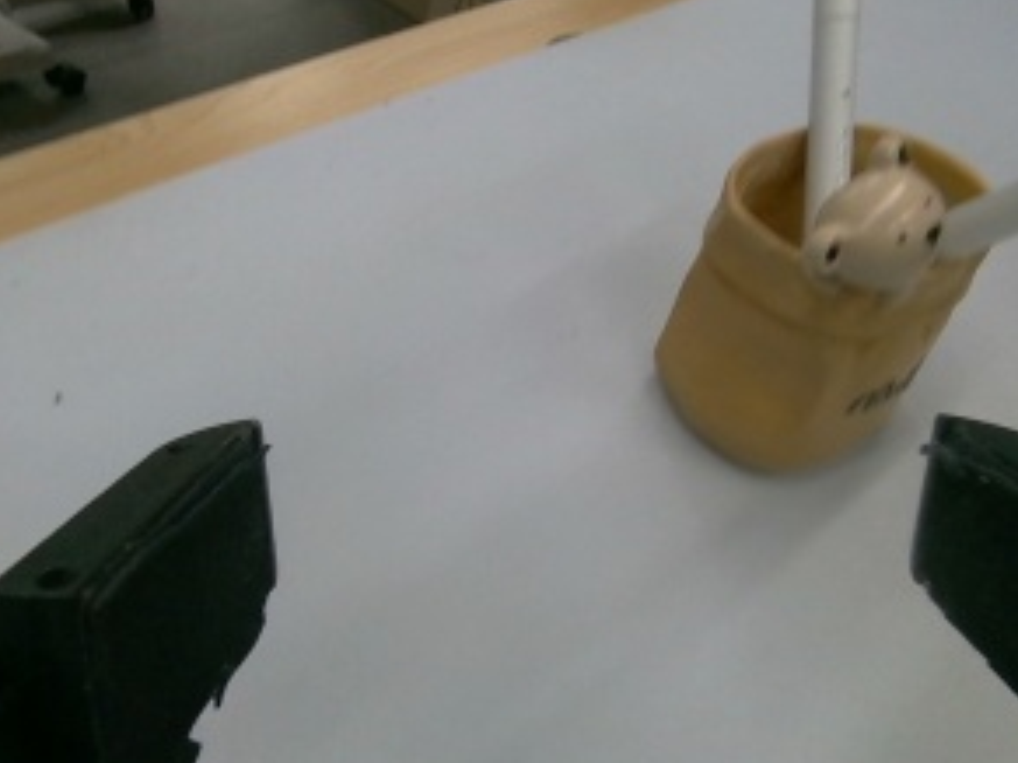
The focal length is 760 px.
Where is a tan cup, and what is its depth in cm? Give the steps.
Location: (788, 355)
Opposite edges: (699, 253), (908, 382)
Size in the image = sqrt((908 - 699)^2 + (382 - 253)^2) = 246 px
Real size ≈ 6.9 cm
Depth = focal length * real size / size in the image = 760 * 6.9 / 246 = 21.3 cm
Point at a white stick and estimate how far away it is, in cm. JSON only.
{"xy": [827, 138], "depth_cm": 21.0}
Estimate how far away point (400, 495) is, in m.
0.230
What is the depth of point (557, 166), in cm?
34.1
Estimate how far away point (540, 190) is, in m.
0.329
